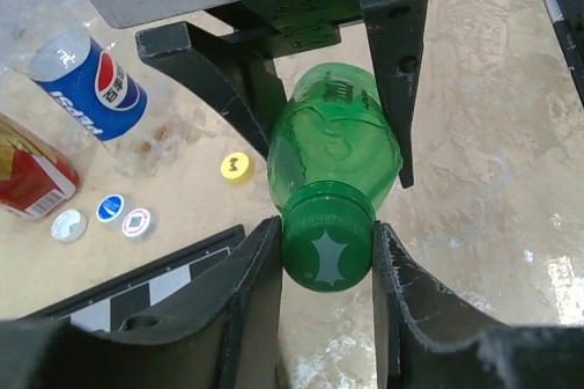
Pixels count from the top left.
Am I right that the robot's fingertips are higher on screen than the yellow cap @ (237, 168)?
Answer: No.
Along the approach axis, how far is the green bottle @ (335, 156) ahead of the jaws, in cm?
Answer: The green bottle @ (335, 156) is 3.3 centimeters ahead.
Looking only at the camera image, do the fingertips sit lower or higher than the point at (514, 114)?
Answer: In the camera image, the fingertips appear lower than the point at (514, 114).
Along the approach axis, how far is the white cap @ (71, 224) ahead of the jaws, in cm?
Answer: The white cap @ (71, 224) is 16.4 centimeters ahead.
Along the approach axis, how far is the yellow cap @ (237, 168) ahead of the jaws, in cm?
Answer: The yellow cap @ (237, 168) is 19.4 centimeters ahead.
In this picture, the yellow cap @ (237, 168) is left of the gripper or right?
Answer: The yellow cap @ (237, 168)? left.
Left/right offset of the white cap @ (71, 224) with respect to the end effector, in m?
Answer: 0.263 meters left.
